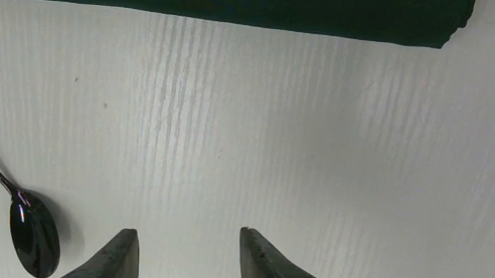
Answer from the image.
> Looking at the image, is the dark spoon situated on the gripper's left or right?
left
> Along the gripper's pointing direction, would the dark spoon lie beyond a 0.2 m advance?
no
